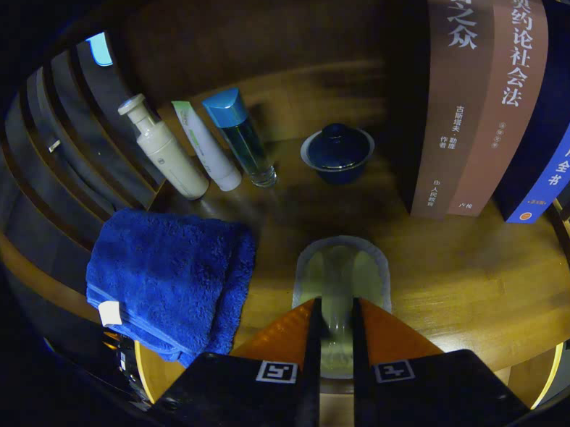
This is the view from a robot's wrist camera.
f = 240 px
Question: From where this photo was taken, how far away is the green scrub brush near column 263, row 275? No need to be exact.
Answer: The camera can't see the green scrub brush from here.

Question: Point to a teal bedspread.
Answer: No teal bedspread in view, so I can't say.

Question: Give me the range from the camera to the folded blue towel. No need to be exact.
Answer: Approximately 7 inches.

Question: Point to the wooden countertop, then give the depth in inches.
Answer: column 471, row 289, 6 inches

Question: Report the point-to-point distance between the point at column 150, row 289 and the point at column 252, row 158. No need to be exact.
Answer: Approximately 7 inches.

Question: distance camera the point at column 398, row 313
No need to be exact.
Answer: Approximately 6 inches.

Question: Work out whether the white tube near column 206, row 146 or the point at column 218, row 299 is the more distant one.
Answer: The white tube near column 206, row 146.

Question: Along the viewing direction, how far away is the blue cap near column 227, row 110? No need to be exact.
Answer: Approximately 8 inches.

